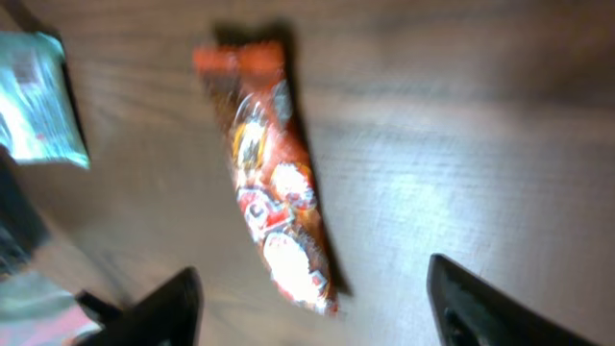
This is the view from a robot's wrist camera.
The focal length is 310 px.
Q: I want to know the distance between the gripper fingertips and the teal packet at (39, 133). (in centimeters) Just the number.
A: 27.7
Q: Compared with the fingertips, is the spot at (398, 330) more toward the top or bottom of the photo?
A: bottom
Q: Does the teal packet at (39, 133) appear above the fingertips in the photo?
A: yes
